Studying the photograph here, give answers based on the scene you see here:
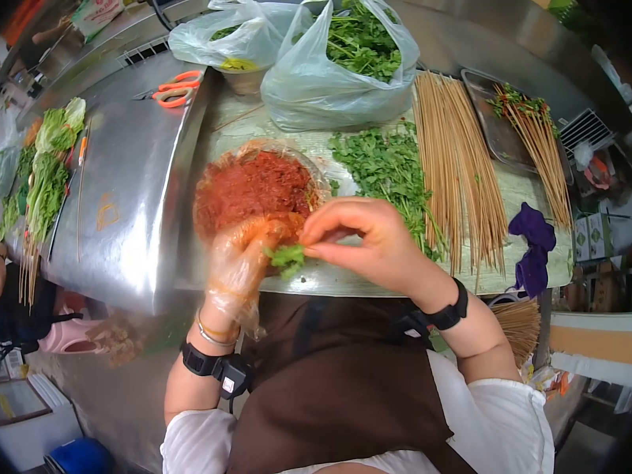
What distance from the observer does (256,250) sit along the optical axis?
23.3 cm

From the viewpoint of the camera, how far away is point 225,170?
36.3 centimetres

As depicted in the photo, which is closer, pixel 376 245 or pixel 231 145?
pixel 376 245

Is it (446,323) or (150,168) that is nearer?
(446,323)

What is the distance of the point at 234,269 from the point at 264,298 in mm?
320

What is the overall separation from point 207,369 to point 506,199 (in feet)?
2.063

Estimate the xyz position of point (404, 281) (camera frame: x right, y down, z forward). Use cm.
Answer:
(8.2, 4.1, 21.1)

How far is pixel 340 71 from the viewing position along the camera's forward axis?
0.296m

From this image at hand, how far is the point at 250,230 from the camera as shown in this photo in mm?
243

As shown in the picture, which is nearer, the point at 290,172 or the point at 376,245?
the point at 376,245

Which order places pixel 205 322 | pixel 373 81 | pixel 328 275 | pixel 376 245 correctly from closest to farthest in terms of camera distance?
pixel 376 245 → pixel 205 322 → pixel 373 81 → pixel 328 275

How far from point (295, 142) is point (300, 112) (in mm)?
67

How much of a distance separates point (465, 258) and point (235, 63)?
1.769 feet

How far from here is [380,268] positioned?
0.690ft

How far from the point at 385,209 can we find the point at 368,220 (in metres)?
0.019

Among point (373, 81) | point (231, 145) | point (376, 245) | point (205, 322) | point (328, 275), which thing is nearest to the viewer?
point (376, 245)

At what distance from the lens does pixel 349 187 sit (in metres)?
0.407

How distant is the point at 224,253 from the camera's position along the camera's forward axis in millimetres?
229

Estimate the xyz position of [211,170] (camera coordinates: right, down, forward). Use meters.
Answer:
(-0.169, -0.109, 0.358)

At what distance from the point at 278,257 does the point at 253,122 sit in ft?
1.143

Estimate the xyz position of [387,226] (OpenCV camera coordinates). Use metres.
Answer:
(0.060, -0.009, 0.198)

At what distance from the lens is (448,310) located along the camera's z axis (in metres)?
0.231

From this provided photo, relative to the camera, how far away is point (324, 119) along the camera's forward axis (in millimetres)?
395
